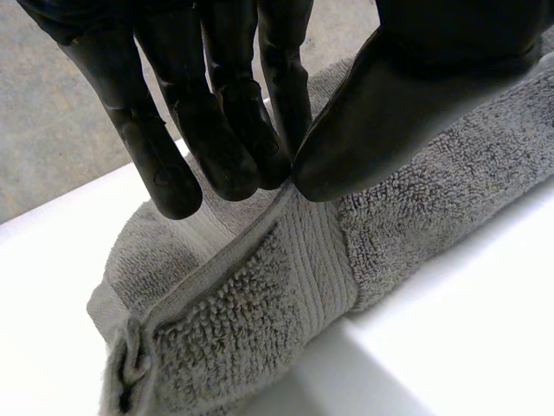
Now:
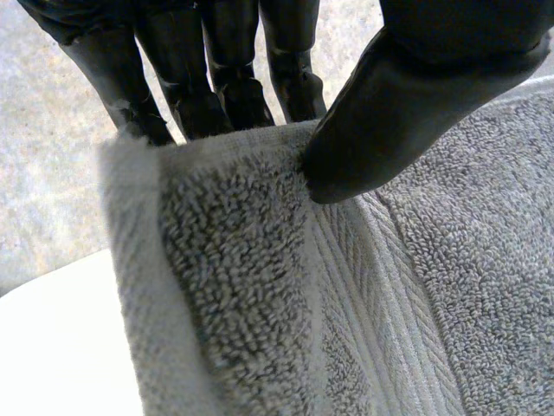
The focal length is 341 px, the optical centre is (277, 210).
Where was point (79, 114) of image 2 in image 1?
[25, 50]
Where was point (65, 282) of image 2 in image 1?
[38, 220]
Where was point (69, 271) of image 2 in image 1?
[41, 211]
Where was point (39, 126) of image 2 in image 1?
out of view
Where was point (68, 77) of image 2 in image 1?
[5, 7]
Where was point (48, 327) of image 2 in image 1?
[24, 257]
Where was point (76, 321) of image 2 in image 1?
[50, 250]
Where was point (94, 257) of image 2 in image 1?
[65, 197]
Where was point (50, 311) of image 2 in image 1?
[25, 245]
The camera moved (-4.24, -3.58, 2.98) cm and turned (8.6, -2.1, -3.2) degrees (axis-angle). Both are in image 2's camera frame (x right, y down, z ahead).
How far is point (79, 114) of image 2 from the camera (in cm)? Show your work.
Match in image 1: (25, 50)
Lens distortion: small
With the camera's turn undone = (25, 50) rotated by (-8.6, 2.1, 3.2) degrees = (65, 100)
Parallax in x = 65 - 79 = -14 px
Pixels from centre = 65 - 277 = -212 px
Depth = (focal length · move right - pixels from centre · move ahead) / parallax = (341 · (-4.24) - (-212) · 2.98) / (-14) = (-1445.84 - (-631.76)) / (-14) = -814.08 / (-14) = 58.1 cm
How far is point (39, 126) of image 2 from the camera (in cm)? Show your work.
Match in image 1: out of view, so can't triangulate
Depth by eye ≈ 55.4 cm
